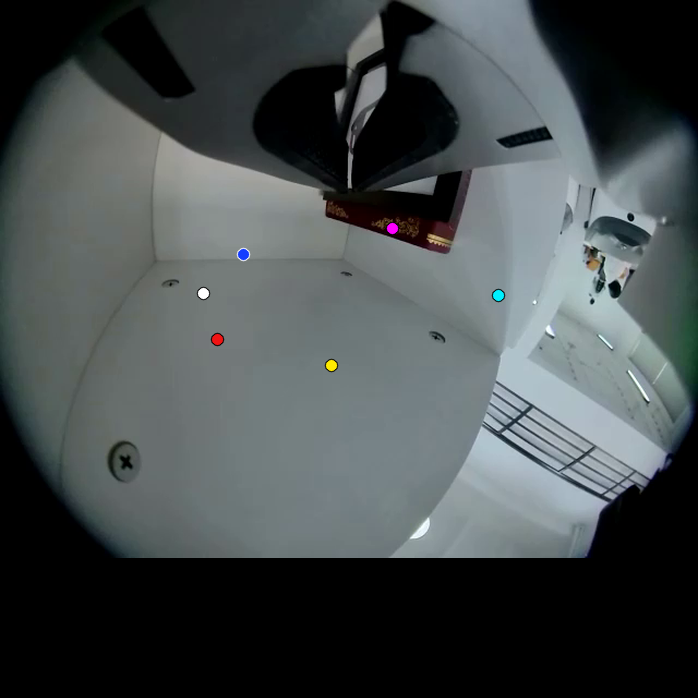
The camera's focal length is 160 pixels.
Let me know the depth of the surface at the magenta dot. 13.7 cm.
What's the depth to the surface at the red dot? 7.2 cm.
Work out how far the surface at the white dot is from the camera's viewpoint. 10.1 cm.
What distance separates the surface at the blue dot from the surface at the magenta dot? 16.8 cm.
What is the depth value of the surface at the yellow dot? 7.9 cm.
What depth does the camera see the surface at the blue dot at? 17.6 cm.
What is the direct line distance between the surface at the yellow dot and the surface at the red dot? 6.4 cm.
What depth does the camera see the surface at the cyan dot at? 10.8 cm.
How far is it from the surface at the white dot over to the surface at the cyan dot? 23.5 cm.
